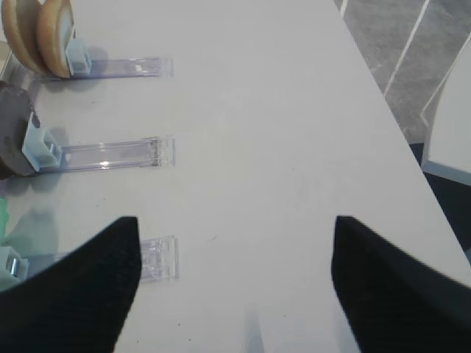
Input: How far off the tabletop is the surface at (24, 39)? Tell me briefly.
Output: Measured up from the tabletop, the surface at (24, 39) is at 3.3 in.
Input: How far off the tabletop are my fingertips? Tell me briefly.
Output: The fingertips are 8.0 in off the tabletop.
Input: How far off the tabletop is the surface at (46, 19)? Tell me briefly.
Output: Measured up from the tabletop, the surface at (46, 19) is at 3.6 in.
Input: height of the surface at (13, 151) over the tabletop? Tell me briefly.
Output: Relative to the tabletop, the height of the surface at (13, 151) is 2.0 in.
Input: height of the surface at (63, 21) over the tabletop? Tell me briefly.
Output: Measured up from the tabletop, the surface at (63, 21) is at 3.0 in.
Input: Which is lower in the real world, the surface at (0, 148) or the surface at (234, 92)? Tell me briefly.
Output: The one that's lower is the surface at (234, 92).
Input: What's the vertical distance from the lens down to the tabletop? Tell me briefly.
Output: The camera is 12.4 in above the tabletop.
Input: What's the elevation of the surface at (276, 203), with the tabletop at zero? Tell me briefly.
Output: Relative to the tabletop, the height of the surface at (276, 203) is 0.0 in.
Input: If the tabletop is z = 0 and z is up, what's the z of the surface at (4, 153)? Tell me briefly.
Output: Relative to the tabletop, the height of the surface at (4, 153) is 2.4 in.
